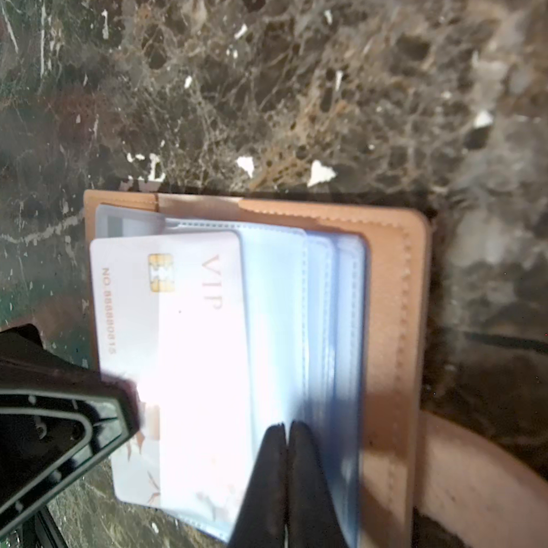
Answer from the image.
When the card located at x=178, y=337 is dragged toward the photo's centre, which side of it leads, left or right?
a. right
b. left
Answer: a.
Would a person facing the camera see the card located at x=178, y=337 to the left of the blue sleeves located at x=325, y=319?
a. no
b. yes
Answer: a.
